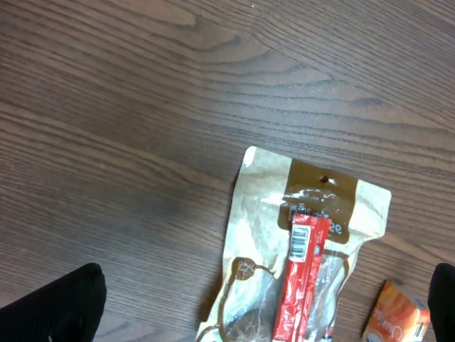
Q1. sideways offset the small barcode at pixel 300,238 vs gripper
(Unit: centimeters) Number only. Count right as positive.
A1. 3.3

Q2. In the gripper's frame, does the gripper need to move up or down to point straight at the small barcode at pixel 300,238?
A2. down

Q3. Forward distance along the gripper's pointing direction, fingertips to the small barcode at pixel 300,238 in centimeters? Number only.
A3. 14.1

